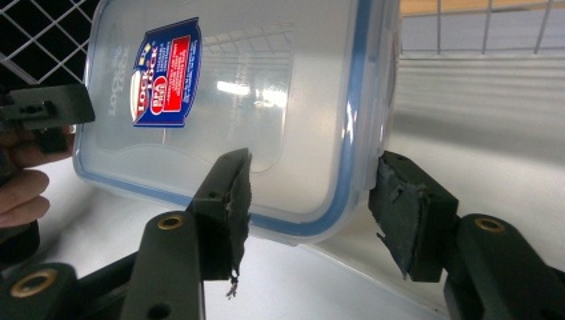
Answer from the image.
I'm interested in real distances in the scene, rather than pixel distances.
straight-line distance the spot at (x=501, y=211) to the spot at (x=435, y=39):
14.8 cm.
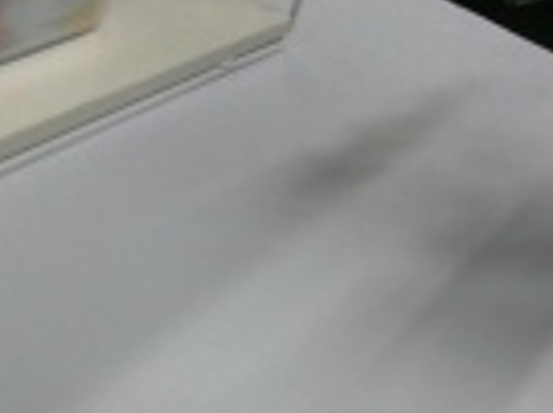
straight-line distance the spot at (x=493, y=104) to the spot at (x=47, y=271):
27.6 cm.
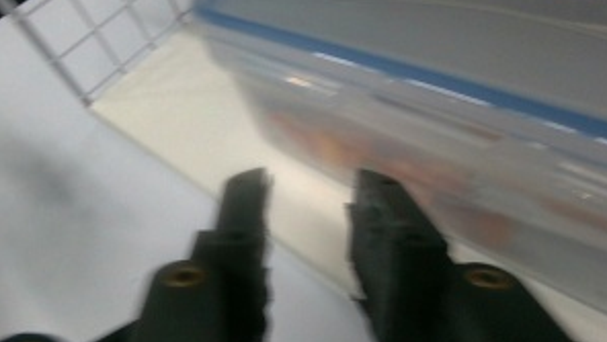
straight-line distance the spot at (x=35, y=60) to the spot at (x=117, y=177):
17.3 cm.
